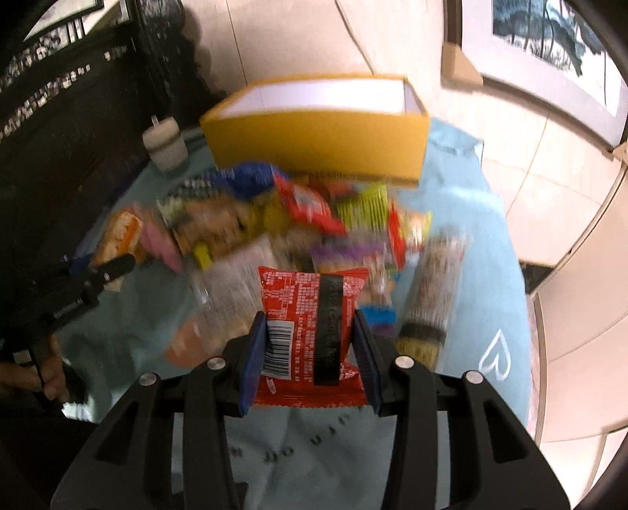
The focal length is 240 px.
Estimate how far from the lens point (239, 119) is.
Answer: about 11.3 inches
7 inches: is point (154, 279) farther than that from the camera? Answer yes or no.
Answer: yes
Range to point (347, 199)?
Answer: about 10.0 inches
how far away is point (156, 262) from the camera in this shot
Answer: about 11.8 inches
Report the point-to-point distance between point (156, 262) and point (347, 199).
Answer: about 11.0 inches
